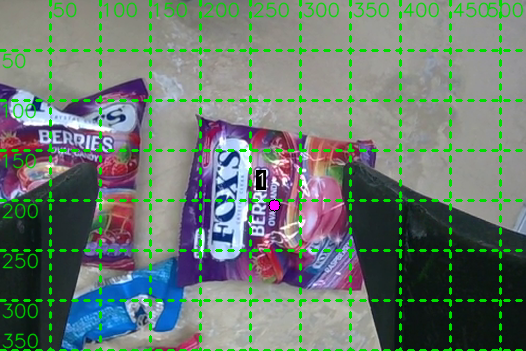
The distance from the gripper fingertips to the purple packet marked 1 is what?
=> 18.1 cm
